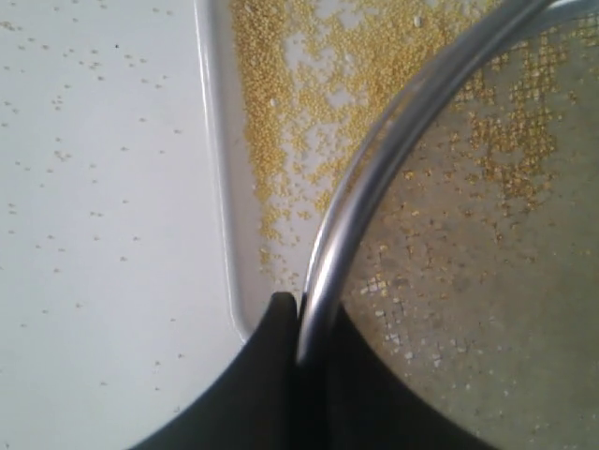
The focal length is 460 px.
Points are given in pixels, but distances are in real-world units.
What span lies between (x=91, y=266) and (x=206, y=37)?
0.120m

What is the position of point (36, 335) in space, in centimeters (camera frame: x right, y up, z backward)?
(-12.9, -6.5, -23.0)

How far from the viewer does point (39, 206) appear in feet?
0.711

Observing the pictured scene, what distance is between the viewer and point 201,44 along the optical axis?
201mm

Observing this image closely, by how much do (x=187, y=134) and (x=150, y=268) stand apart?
0.223ft

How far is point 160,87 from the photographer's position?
0.206 meters

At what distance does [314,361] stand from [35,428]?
0.731 feet

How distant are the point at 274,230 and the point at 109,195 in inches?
3.10

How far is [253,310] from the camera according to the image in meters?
0.223

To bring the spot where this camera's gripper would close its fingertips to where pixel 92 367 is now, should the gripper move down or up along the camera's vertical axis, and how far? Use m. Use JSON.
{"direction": "down", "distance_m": 0.050}

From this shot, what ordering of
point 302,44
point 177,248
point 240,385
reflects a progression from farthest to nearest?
1. point 177,248
2. point 302,44
3. point 240,385

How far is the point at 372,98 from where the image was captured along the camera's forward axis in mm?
204

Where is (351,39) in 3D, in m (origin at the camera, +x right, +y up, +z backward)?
(0.023, 0.070, -0.198)

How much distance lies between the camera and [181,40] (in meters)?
0.201

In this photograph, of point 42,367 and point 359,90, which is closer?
point 359,90

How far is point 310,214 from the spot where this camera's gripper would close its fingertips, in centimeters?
10.1

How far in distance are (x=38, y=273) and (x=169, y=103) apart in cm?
10.4

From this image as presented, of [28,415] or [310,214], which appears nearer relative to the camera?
[310,214]

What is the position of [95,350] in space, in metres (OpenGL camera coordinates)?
(-0.101, -0.073, -0.233)

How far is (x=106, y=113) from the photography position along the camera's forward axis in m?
0.208

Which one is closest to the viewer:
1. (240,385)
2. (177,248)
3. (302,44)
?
(240,385)

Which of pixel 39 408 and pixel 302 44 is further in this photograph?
pixel 39 408

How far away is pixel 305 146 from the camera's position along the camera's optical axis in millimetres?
208

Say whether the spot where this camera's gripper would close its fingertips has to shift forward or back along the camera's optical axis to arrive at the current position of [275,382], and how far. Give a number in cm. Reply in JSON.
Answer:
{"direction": "back", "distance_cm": 4.3}

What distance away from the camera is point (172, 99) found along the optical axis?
0.207 meters

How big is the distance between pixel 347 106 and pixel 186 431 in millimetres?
164

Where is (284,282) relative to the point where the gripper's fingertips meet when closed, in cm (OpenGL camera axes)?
(-0.8, -0.7, -10.5)
